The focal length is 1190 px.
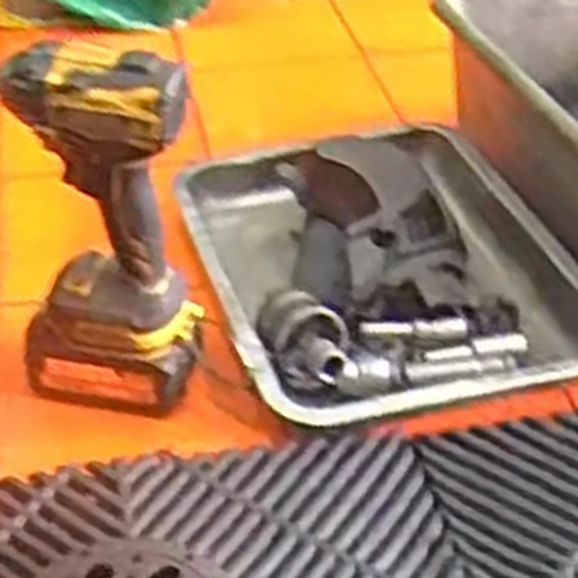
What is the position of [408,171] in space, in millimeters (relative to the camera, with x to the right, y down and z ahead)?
(94, -93, 942)

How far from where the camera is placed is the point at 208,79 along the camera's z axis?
1287 mm

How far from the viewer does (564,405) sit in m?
0.81

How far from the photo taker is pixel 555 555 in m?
0.72

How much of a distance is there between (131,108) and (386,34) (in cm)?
78.3

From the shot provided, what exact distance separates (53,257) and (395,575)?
0.37 m

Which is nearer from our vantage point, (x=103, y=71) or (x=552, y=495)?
(x=103, y=71)

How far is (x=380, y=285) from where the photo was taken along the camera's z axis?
858mm

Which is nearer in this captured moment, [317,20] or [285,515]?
[285,515]

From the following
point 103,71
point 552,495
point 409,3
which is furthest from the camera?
point 409,3

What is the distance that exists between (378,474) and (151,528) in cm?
14.8

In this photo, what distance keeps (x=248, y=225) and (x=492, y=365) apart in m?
0.26

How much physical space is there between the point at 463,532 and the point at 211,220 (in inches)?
14.16

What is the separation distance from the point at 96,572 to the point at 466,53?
0.52 meters

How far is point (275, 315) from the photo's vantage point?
2.779 ft

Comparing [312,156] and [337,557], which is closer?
[337,557]

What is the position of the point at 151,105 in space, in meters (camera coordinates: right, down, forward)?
(-0.080, -0.107, 0.680)

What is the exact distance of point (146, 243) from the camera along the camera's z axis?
2.471ft

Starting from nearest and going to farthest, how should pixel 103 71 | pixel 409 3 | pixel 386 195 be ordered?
1. pixel 103 71
2. pixel 386 195
3. pixel 409 3

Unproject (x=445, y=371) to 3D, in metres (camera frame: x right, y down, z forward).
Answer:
(0.106, 0.056, 0.825)

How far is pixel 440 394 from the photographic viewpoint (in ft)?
2.54

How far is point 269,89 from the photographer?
1.28 m

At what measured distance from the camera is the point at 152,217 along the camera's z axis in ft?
2.46
